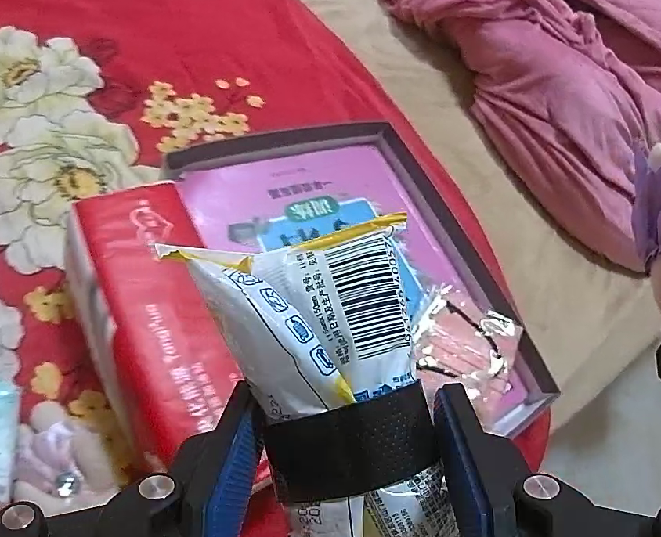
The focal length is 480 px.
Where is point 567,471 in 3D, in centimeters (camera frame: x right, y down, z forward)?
(54.0, 47.0, 94.8)

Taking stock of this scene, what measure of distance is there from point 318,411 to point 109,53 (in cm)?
45.0

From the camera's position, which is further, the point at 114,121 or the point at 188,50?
the point at 188,50

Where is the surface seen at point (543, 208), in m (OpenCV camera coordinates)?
(0.257, -0.073, 0.544)

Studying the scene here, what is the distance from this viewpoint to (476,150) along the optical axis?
1.795 feet

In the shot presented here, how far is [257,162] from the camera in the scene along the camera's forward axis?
1.314 ft

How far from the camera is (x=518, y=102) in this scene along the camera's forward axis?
519 millimetres

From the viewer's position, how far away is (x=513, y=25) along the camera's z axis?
525mm

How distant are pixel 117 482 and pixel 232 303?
7.88 inches

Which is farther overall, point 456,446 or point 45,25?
point 45,25

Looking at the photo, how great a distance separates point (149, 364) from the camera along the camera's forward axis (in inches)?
8.48

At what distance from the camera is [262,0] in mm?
536

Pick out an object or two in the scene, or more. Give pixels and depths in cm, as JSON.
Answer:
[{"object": "pinkish foil sachet", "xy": [462, 340], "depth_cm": 37.1}, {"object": "shallow tray", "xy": [529, 360], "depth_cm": 38.3}, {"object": "red tissue box", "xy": [145, 329], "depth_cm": 22.2}, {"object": "snack packet", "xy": [321, 313], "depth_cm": 10.1}]

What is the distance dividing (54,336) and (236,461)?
0.242 m

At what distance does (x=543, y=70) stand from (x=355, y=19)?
278 mm

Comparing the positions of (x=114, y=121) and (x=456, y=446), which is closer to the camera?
(x=456, y=446)

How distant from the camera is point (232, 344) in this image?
0.100 m

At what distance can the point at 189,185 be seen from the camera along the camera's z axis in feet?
1.188
